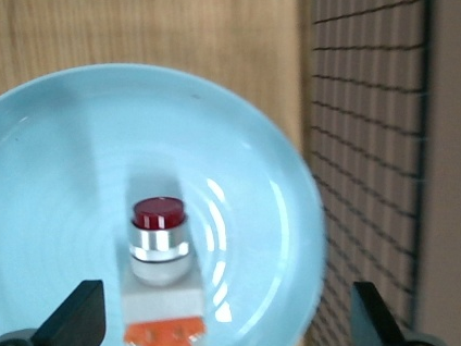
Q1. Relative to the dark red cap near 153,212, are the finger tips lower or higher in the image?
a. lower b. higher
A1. a.

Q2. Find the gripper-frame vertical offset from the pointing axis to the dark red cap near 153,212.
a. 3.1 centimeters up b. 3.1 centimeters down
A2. a.

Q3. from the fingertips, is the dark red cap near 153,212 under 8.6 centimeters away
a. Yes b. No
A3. a.

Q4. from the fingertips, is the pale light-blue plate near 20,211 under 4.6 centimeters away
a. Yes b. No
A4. b.

